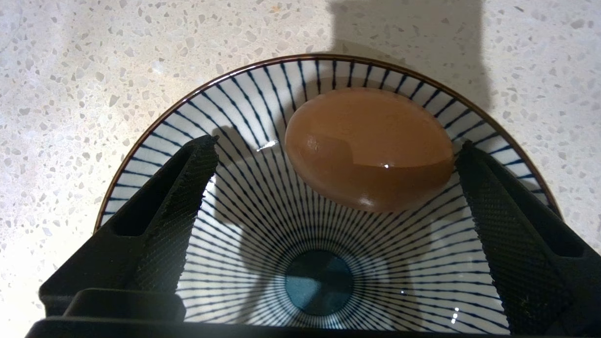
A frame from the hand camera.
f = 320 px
Let me know the depth of the shallow blue-and-white striped plate at (153, 137).
Answer: about 13.2 centimeters
The surface at (536, 291) and the shallow blue-and-white striped plate at (153, 137): distance?
Answer: about 13.8 centimeters
Along the viewing direction, how far away is the surface at (32, 86)?
Answer: about 15.8 centimeters
